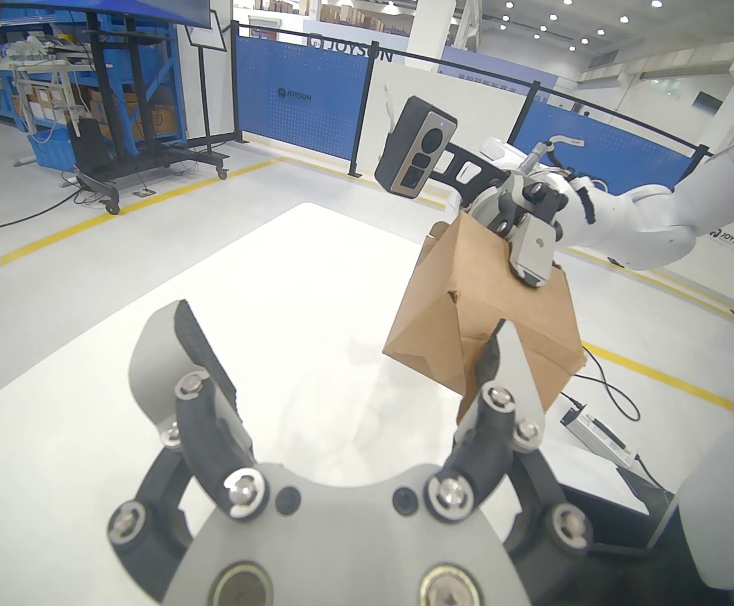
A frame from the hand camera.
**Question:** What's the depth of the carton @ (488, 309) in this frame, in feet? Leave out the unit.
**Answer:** 0.4

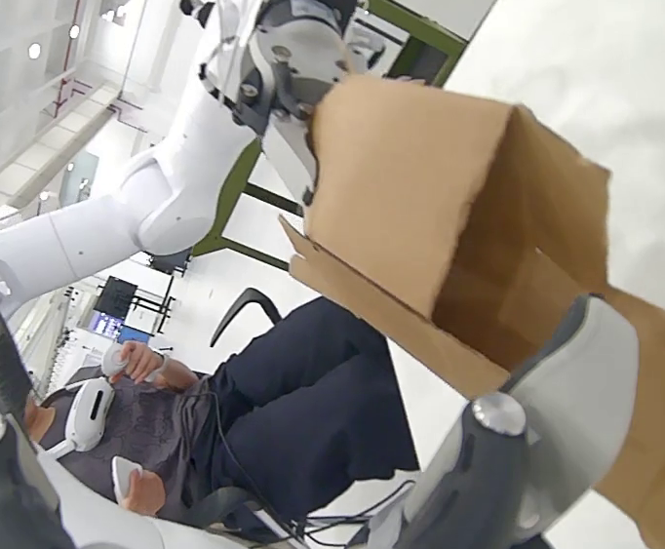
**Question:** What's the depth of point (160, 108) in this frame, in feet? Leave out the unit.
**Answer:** 22.0

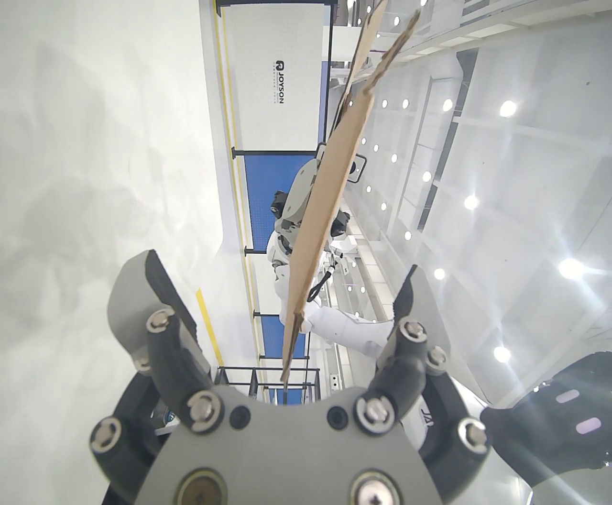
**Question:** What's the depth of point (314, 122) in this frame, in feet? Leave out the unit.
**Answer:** 8.6

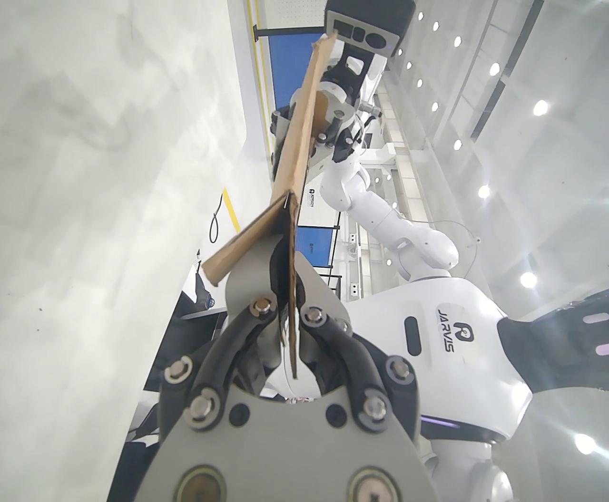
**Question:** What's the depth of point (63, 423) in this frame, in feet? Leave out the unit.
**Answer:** 0.6

